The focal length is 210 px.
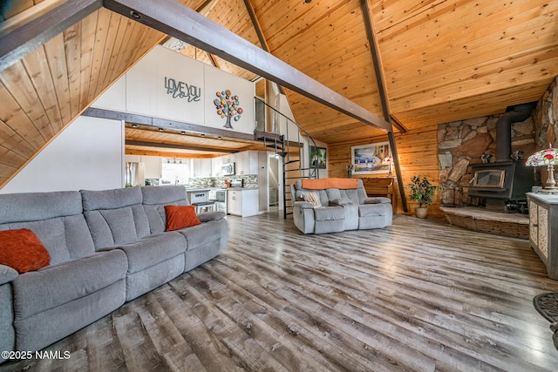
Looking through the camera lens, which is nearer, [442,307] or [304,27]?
[442,307]

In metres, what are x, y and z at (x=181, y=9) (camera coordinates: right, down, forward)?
(-0.72, -1.32, 1.54)

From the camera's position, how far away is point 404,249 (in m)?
3.06

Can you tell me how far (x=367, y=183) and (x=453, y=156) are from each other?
2134 millimetres

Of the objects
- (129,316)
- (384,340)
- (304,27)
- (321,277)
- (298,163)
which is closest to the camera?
(384,340)

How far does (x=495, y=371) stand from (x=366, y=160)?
19.8 feet

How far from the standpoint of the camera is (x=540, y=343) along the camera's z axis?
1.30 metres

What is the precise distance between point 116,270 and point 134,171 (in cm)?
468

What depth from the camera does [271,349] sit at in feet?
4.18

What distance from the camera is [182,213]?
2822 mm

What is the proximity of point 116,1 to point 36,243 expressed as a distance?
188 cm

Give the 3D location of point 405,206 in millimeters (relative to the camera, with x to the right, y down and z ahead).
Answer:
(3665, 605, 5980)

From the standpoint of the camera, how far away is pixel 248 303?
1763 mm

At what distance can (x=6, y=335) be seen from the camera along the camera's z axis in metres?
1.20

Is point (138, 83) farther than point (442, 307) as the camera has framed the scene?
Yes

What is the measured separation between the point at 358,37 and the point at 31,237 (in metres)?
5.23

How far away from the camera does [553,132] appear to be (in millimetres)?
3109

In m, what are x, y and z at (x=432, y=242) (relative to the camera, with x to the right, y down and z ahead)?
(2.50, 0.92, 3.36)

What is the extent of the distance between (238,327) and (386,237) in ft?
10.3

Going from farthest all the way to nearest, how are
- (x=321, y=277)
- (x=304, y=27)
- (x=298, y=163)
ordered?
(x=298, y=163)
(x=304, y=27)
(x=321, y=277)

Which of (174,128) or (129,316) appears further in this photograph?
(174,128)

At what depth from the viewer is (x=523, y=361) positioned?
117 cm

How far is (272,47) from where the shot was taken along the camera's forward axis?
5043 mm
